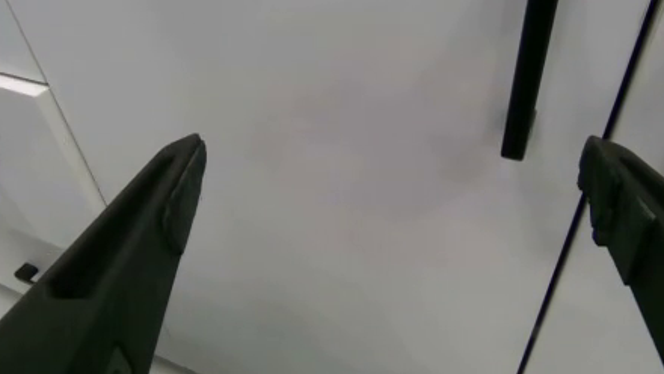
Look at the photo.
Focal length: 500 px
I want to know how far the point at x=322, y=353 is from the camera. Approximately 46.9 cm.
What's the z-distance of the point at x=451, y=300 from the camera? Approximately 33.6 cm.
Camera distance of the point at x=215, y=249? Approximately 43.7 cm.
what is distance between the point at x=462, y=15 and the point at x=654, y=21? Approximately 7.5 cm.
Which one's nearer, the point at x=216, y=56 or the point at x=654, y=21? The point at x=654, y=21.
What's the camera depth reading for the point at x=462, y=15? Approximately 21.2 cm.
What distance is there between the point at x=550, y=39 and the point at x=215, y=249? Approximately 32.6 cm.
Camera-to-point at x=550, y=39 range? Approximately 20.0 cm.
